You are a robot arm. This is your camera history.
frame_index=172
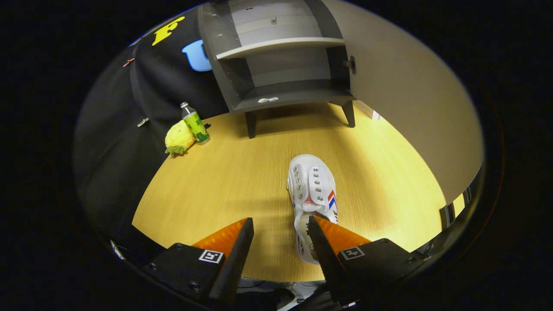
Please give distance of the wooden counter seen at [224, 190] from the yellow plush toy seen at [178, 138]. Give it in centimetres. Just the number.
33.6
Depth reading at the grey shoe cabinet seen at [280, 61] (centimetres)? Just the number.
42.9
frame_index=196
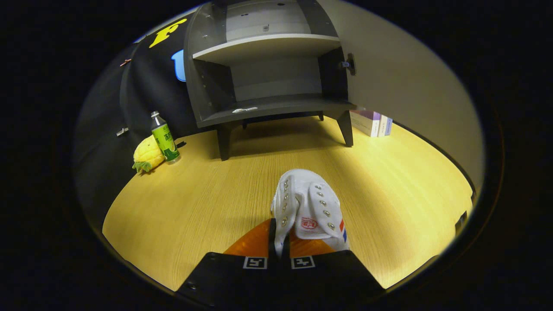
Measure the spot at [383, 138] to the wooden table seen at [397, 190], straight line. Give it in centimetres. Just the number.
23.4
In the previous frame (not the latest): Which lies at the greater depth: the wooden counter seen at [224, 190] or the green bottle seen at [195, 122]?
green bottle
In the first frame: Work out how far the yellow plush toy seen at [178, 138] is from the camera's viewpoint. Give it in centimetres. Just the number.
44.6
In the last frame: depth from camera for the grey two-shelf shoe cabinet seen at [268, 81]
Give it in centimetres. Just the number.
44.3
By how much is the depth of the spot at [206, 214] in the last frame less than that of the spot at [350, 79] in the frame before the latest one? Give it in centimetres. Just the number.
6.5
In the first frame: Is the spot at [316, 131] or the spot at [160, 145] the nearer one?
spot at [316, 131]
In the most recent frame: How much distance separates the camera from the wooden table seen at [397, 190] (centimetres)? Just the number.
19.4
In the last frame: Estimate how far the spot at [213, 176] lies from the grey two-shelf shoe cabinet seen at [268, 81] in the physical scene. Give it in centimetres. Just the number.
41.6
